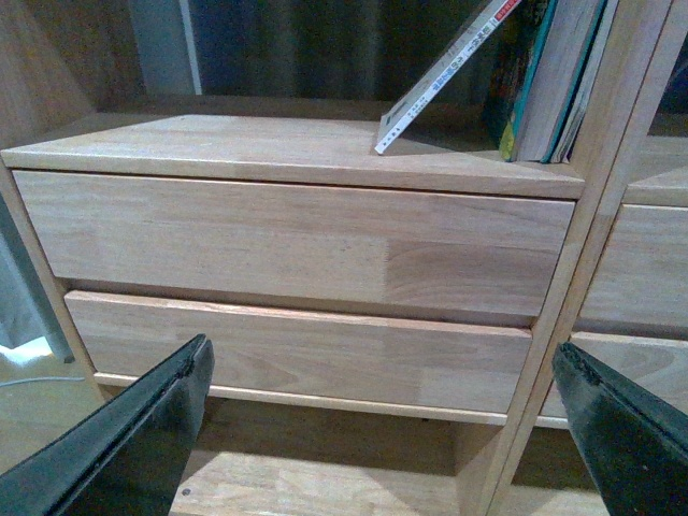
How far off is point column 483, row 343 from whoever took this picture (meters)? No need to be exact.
0.48m.
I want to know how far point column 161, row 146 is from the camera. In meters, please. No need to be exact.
0.44m.
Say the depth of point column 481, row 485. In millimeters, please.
659mm.
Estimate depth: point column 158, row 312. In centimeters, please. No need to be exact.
51cm.
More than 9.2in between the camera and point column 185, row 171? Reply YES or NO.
YES.
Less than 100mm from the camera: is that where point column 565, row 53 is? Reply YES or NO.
NO.
